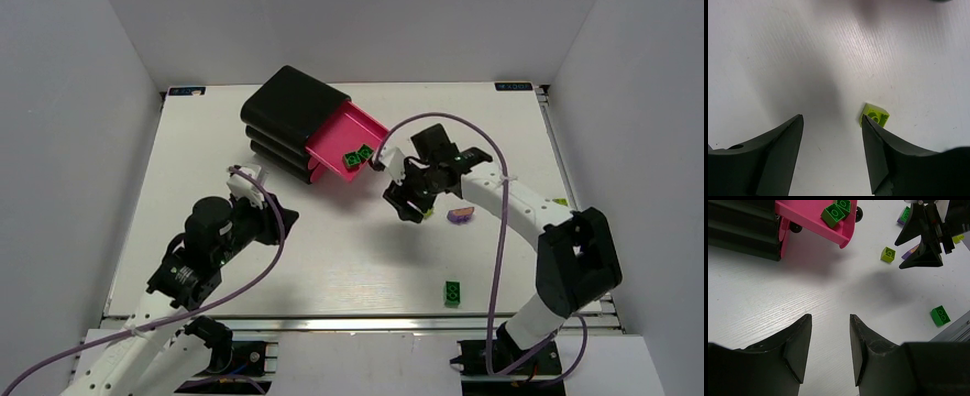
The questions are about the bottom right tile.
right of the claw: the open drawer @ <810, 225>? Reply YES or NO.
NO

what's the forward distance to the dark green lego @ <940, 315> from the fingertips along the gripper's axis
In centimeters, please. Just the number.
16.1

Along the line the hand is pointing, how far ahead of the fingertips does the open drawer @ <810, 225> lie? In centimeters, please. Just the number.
17.9

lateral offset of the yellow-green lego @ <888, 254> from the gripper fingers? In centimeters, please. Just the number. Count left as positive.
-14.9

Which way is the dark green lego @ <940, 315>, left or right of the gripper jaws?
right

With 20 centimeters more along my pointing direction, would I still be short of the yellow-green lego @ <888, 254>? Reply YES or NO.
YES

